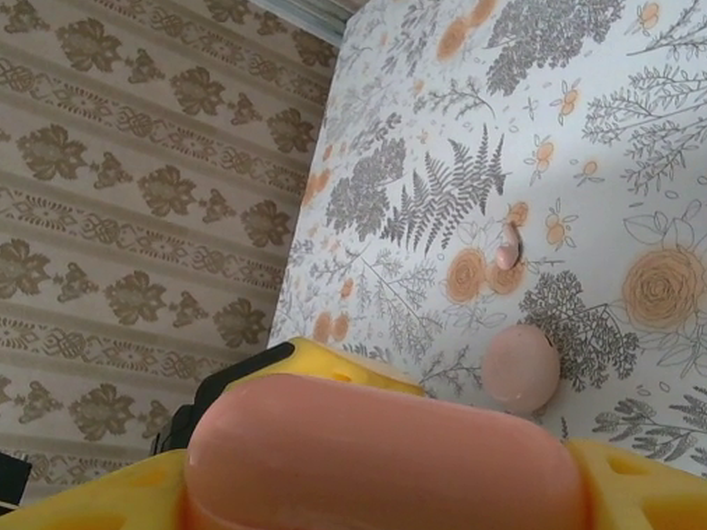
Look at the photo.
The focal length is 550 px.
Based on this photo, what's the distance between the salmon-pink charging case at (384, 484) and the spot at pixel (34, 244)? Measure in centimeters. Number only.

68

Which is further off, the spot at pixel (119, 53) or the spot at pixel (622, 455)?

spot at pixel (119, 53)

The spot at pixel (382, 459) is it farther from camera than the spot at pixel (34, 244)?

no

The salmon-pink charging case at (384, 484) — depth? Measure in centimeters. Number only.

7

